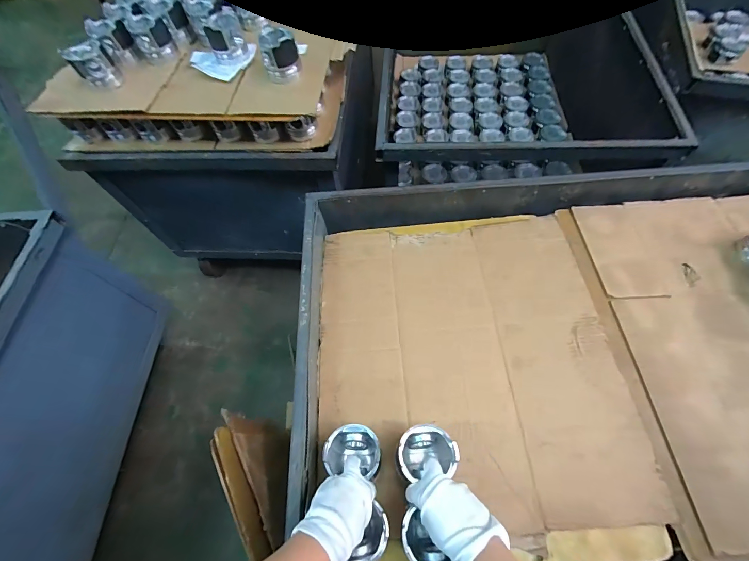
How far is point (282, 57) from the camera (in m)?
0.710
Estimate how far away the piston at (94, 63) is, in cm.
78.2
